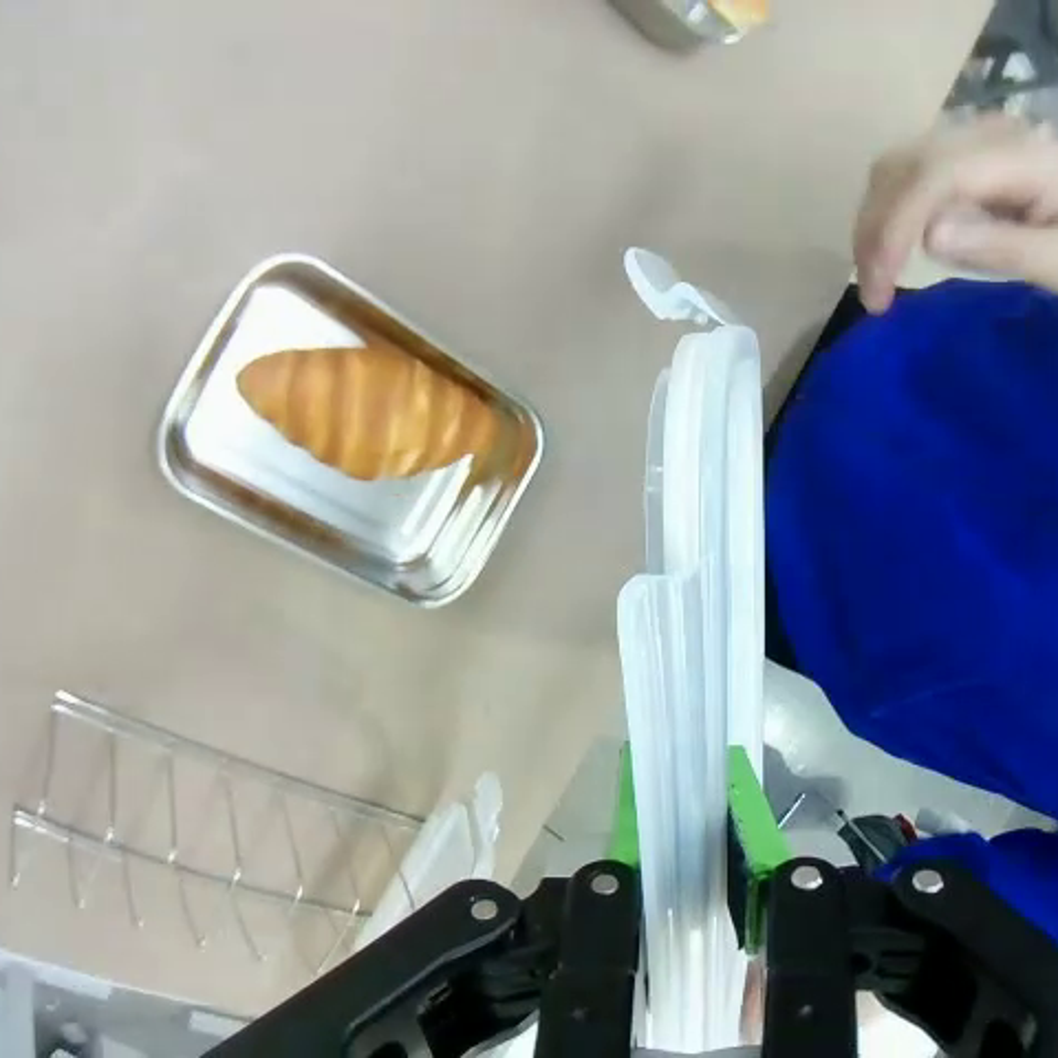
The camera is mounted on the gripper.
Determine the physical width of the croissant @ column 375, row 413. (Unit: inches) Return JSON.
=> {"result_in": 2.7}
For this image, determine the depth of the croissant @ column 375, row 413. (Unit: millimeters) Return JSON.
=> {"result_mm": 385}
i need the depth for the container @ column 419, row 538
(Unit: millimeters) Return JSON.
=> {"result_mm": 465}
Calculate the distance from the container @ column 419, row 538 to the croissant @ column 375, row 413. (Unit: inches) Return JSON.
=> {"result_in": 4.0}
